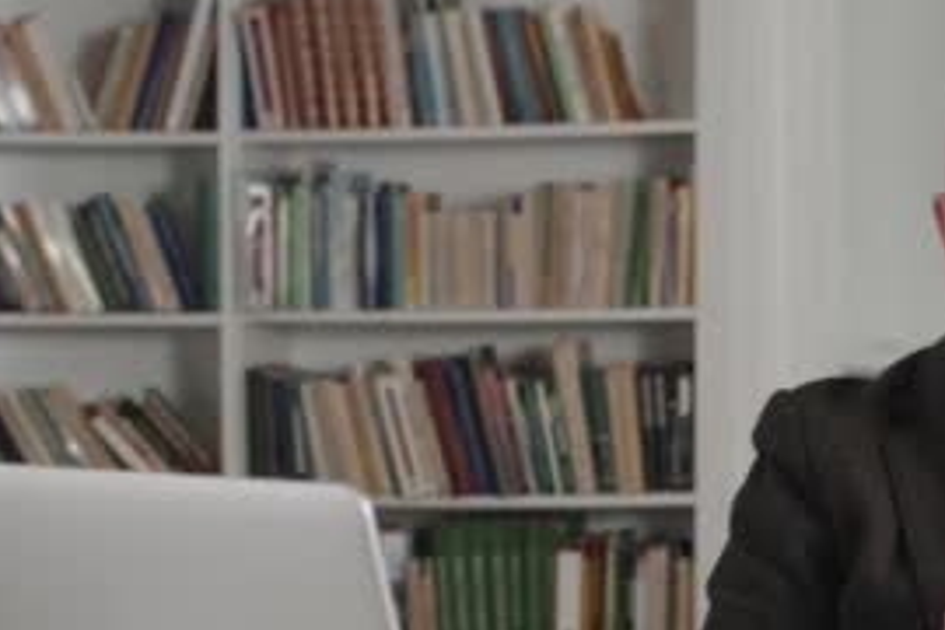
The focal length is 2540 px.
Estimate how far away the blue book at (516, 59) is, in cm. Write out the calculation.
Endpoints: (500, 9), (530, 123)
Real size: about 20.8 cm
Size in the image = sqrt((530 - 500)^2 + (123 - 9)^2) = 118 px
Distance from the camera = focal length * real size / size in the image = 2540 * 20.8 / 118 = 447.7 cm
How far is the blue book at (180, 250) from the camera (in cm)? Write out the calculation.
Endpoints: (166, 192), (208, 309)
Real size: about 22.3 cm
Size in the image = sqrt((208 - 166)^2 + (309 - 192)^2) = 124 px
Distance from the camera = focal length * real size / size in the image = 2540 * 22.3 / 124 = 456.8 cm
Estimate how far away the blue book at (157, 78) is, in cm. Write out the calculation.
Endpoints: (174, 14), (143, 130)
Real size: about 21.5 cm
Size in the image = sqrt((174 - 143)^2 + (130 - 14)^2) = 120 px
Distance from the camera = focal length * real size / size in the image = 2540 * 21.5 / 120 = 455.1 cm
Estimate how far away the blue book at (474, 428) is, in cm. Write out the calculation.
Endpoints: (482, 348), (494, 493)
Real size: about 25.7 cm
Size in the image = sqrt((494 - 482)^2 + (493 - 348)^2) = 145 px
Distance from the camera = focal length * real size / size in the image = 2540 * 25.7 / 145 = 450.2 cm
